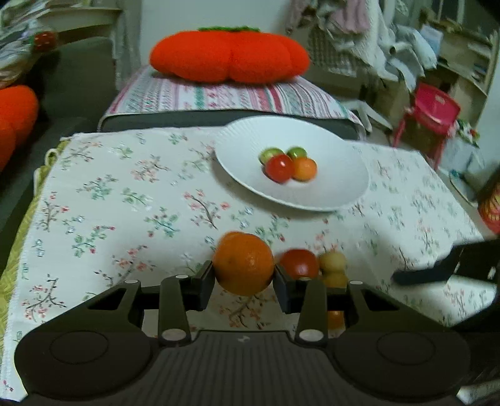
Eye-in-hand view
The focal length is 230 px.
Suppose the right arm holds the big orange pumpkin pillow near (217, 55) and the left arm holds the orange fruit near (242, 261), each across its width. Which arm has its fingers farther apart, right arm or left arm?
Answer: right arm
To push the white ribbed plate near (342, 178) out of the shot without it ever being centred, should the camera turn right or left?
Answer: left
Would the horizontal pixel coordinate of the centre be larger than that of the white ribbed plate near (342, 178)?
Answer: no
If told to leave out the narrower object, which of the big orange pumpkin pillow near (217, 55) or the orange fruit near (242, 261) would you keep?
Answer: the big orange pumpkin pillow
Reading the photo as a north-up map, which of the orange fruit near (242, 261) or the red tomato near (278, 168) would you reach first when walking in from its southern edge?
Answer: the orange fruit
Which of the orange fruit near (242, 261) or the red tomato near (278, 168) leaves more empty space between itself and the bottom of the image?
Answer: the red tomato
